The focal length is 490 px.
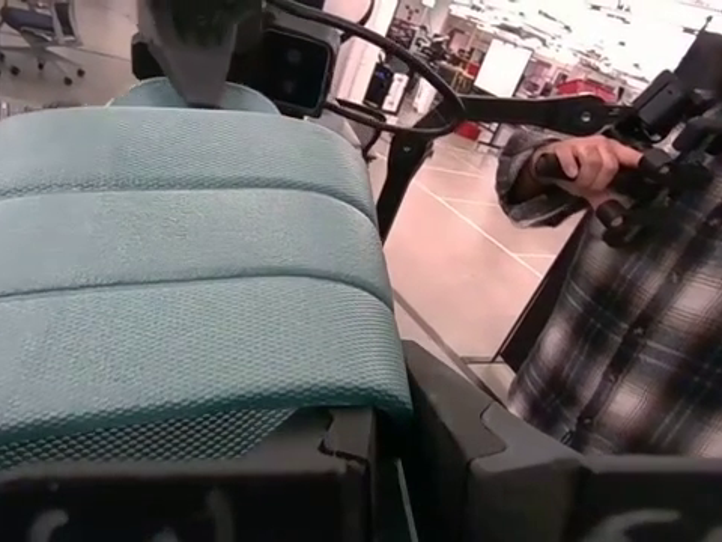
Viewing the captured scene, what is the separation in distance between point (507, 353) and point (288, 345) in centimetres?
282.7

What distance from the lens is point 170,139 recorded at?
4.05 inches

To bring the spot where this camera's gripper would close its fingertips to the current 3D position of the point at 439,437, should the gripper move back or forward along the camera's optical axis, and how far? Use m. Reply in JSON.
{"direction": "back", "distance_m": 0.042}

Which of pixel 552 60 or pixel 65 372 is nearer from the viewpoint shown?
pixel 65 372

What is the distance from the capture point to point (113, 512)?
34mm

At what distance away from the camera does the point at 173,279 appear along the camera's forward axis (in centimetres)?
8.4

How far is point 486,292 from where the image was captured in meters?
3.52

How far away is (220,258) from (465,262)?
384.0cm

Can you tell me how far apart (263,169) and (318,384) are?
0.168 feet

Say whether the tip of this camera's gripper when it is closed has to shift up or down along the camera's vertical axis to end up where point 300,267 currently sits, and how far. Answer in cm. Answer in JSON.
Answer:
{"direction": "up", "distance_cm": 2.1}

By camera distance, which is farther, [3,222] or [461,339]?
[461,339]

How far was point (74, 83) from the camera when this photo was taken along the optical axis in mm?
3570

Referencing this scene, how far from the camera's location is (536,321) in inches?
99.61

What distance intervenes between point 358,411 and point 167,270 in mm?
42

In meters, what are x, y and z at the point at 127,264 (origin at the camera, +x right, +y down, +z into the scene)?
(-0.042, -0.001, 0.085)

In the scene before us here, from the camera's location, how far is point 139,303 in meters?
0.08

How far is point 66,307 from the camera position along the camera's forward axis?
0.08m

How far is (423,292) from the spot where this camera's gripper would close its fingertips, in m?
3.14

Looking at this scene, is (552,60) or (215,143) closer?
(215,143)

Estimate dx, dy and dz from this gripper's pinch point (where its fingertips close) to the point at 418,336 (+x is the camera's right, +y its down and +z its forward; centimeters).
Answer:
(31.7, 34.9, 265.7)

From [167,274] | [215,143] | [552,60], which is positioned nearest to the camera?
[167,274]

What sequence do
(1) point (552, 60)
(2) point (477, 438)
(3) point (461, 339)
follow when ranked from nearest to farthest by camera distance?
(2) point (477, 438) → (3) point (461, 339) → (1) point (552, 60)

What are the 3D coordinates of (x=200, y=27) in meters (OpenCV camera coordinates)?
(-0.075, -0.113, 0.223)

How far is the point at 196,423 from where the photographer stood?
71 mm

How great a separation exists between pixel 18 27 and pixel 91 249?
4.51 metres

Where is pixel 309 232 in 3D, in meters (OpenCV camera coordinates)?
(-0.011, -0.008, 0.097)

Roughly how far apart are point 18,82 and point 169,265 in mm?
4170
